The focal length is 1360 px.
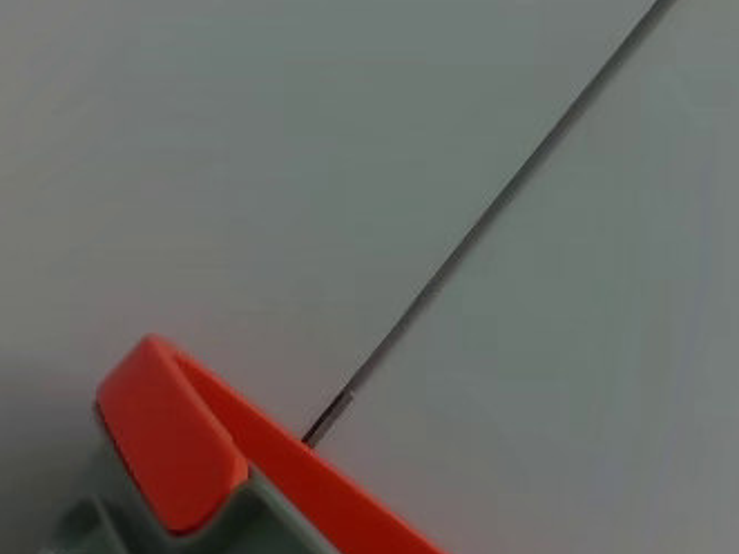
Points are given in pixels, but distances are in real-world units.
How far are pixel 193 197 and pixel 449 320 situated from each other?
0.11 m

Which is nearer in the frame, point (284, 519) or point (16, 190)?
point (284, 519)

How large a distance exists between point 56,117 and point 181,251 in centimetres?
6.2

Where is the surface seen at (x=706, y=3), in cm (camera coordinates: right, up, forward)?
(12.5, 10.2, 51.7)

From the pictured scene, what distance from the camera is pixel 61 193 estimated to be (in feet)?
1.40

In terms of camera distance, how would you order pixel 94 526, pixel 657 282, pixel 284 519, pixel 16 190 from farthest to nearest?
pixel 657 282 → pixel 16 190 → pixel 94 526 → pixel 284 519

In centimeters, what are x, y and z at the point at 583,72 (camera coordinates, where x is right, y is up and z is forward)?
(7.7, 7.4, 50.1)

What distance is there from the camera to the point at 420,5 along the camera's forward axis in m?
0.47

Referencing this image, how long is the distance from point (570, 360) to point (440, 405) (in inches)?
2.23

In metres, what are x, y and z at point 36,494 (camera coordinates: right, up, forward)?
(-0.110, -0.072, 0.447)

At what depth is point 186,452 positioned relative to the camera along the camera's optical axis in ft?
1.03

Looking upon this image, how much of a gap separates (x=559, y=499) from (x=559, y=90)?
0.16 m

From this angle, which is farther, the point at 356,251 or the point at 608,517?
the point at 608,517

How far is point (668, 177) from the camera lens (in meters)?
0.53

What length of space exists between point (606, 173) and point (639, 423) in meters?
0.11

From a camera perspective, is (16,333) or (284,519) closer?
(284,519)

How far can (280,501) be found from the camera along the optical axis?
0.28 metres

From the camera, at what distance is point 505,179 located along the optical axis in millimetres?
498

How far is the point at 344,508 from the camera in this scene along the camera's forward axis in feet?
1.55

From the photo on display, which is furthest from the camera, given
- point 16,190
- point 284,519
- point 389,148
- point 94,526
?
point 389,148

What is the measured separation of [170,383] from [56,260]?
10.5 centimetres

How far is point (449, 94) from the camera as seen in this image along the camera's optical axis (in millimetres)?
479

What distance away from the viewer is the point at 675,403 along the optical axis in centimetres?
55.9
